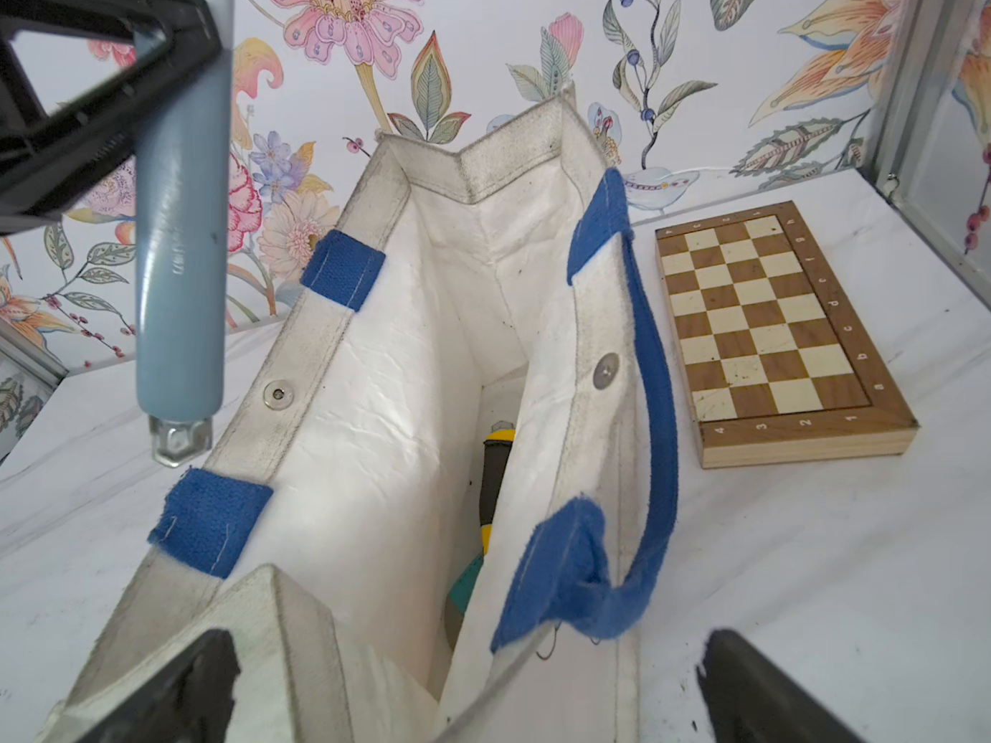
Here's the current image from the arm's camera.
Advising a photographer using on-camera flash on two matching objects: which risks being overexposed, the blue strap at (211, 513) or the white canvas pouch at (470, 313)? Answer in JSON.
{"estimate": "the blue strap"}

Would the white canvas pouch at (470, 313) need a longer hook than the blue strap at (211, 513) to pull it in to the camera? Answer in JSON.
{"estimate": "yes"}

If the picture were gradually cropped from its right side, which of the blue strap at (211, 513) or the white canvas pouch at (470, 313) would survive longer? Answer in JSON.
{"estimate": "the blue strap"}

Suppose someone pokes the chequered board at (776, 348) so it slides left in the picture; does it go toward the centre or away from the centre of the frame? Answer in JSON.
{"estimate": "toward the centre"}

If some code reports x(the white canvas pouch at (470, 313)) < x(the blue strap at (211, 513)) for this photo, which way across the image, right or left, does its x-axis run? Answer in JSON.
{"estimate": "left"}

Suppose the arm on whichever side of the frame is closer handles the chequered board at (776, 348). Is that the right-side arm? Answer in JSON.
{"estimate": "yes"}

